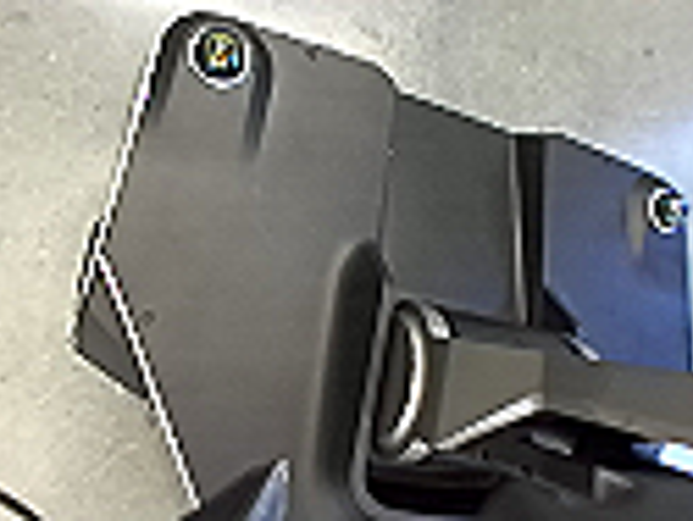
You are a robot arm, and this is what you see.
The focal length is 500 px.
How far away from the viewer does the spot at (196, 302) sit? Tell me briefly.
Looks like 0.401 m.
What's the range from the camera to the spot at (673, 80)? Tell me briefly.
1.070 m from the camera.
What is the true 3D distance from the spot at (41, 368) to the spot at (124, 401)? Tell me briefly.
Looks like 0.112 m.
